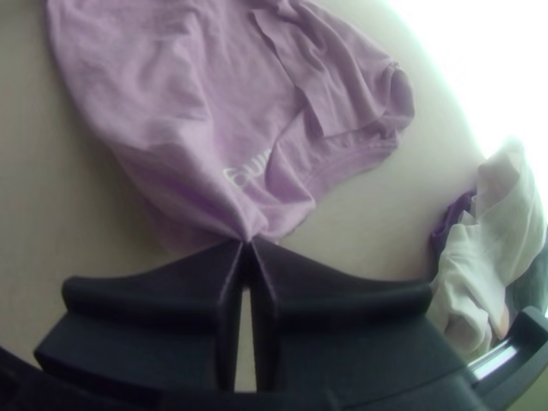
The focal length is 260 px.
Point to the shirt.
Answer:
[187,138]

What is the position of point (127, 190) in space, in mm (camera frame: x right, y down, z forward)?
(-101, -8, 161)

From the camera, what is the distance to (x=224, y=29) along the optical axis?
0.671ft

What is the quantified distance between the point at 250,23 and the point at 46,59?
206 millimetres

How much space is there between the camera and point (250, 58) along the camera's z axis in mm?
213

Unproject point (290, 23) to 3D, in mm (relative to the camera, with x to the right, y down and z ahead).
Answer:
(22, -187, 224)

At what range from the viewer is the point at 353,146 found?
228 millimetres

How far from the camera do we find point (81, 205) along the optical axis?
148mm

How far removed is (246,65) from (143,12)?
0.393 ft

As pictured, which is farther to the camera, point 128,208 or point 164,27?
point 164,27

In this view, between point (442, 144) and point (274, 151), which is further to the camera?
point (442, 144)

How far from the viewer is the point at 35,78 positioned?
0.444ft

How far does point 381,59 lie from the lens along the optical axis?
0.253 m

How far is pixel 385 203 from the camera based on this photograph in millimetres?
234

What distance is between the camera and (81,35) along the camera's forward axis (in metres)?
0.152

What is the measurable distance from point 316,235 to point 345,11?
28.5cm

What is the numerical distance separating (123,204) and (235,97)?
12.5cm

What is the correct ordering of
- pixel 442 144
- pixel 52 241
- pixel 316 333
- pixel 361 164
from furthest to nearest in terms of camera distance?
1. pixel 442 144
2. pixel 361 164
3. pixel 52 241
4. pixel 316 333
